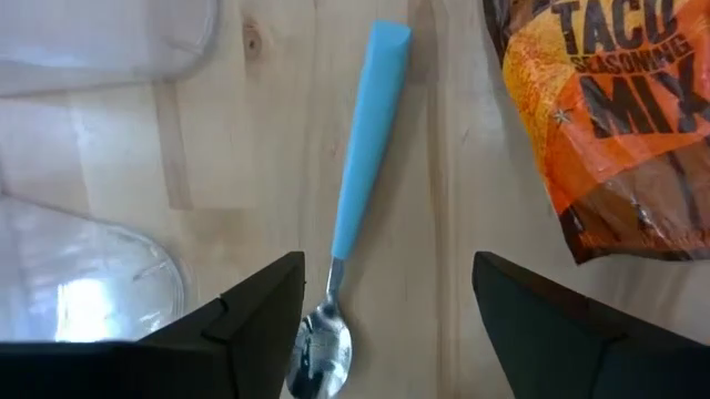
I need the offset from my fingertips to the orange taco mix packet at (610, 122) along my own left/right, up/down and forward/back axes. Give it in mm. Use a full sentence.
The displacement from the fingertips to the orange taco mix packet at (610, 122) in the end-effector frame is 62 mm to the right, 42 mm up and 7 mm forward.
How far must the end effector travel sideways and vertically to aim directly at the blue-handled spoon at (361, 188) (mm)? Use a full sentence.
To aim the arm at the blue-handled spoon at (361, 188), jog it 9 mm to the left and 13 mm up.
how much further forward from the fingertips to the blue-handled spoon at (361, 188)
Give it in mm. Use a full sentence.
The approach-axis offset between the TCP and the blue-handled spoon at (361, 188) is 35 mm.
